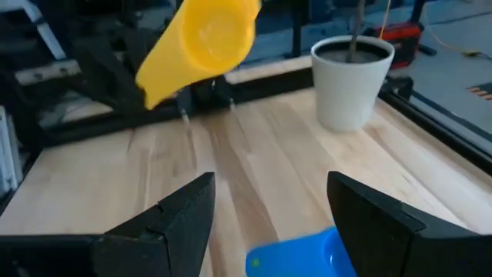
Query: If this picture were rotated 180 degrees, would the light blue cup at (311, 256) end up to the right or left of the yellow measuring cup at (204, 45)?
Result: left
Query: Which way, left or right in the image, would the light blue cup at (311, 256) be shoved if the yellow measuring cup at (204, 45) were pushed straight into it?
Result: right
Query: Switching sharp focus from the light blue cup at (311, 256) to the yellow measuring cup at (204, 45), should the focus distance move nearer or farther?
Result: nearer
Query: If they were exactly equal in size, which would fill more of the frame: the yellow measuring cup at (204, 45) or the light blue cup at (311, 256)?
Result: the yellow measuring cup
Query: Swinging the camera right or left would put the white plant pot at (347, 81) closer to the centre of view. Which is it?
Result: right
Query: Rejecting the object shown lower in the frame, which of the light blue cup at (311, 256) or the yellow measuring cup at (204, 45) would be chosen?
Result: the yellow measuring cup
